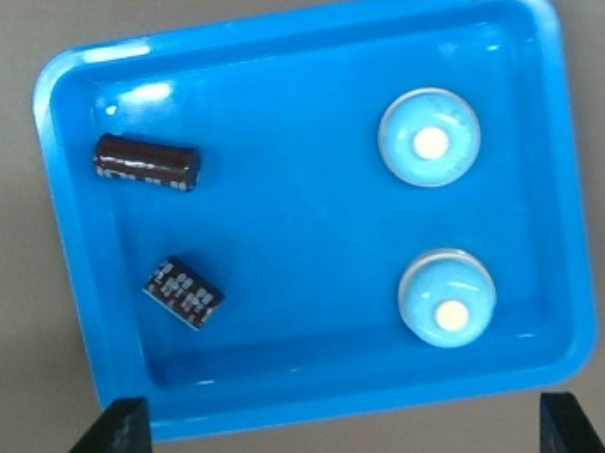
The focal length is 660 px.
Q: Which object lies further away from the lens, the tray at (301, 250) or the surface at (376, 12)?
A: The tray at (301, 250) is further away.
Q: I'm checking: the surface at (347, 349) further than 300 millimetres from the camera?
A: yes
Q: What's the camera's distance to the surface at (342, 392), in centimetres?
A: Depth: 45.3 centimetres.
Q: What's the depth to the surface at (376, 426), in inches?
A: 19.0 inches from the camera.
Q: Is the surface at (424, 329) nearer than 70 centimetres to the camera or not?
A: yes
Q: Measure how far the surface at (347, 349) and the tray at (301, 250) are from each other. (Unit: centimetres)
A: Around 7.7 centimetres.
